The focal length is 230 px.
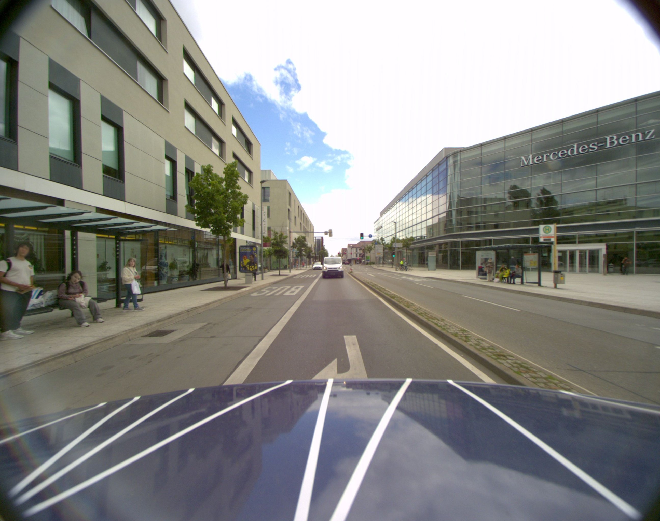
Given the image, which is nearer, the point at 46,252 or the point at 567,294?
the point at 46,252

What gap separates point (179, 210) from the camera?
12714 mm

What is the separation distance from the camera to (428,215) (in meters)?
39.4

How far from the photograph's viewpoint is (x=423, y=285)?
43.5 feet

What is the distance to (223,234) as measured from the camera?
11.9 m

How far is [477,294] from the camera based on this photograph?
10.0m

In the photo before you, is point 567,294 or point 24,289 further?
point 567,294

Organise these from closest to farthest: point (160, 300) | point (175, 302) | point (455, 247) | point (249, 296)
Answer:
point (175, 302), point (160, 300), point (249, 296), point (455, 247)

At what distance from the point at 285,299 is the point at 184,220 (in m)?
7.94

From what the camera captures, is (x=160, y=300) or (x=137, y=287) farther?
(x=160, y=300)

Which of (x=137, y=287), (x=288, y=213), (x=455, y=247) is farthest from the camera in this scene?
(x=288, y=213)

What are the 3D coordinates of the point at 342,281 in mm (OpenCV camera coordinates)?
(788, 1270, 15733)

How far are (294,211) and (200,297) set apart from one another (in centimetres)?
4072

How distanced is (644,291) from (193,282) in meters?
22.2

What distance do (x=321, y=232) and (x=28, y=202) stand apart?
26928 mm

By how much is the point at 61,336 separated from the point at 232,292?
266 inches

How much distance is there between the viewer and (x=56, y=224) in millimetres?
4696

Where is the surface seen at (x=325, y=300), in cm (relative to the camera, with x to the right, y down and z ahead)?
(-28, 161, 1009)

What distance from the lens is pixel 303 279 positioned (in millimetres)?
21728

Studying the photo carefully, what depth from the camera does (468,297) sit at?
9408 mm

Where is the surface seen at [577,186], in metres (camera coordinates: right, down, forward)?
(25.31, -7.81, 23.78)

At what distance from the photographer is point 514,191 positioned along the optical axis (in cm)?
6468

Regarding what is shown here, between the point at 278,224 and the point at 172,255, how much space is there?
1074 inches
